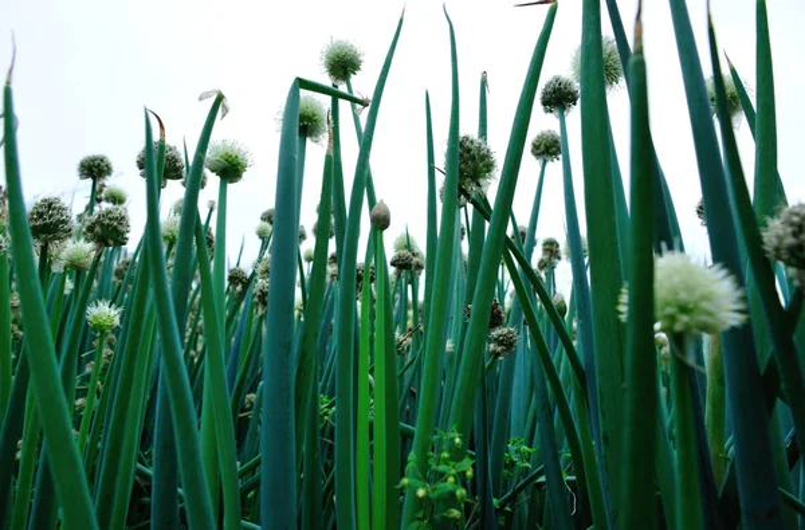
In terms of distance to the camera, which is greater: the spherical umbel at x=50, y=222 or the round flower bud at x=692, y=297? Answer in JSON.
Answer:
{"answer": "spherical umbel"}
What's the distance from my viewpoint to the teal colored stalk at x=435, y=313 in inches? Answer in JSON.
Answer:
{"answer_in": 19.8}
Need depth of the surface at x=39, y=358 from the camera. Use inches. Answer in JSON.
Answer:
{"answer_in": 15.4}
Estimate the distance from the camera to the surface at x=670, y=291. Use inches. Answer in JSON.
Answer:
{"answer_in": 13.8}
